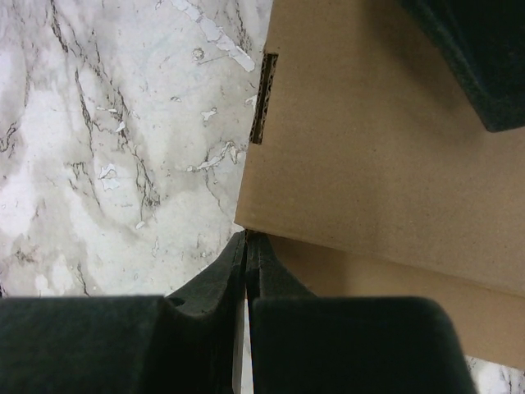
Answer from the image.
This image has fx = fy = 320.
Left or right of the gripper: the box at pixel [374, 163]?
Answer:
Right
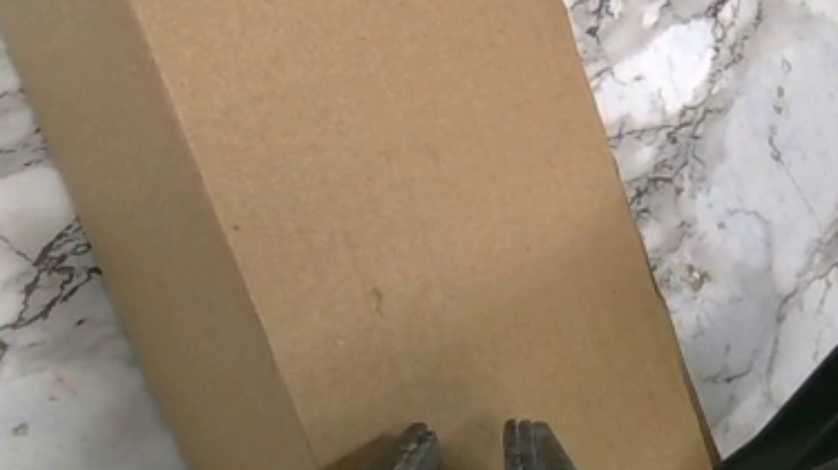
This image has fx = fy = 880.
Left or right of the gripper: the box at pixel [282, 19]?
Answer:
Left
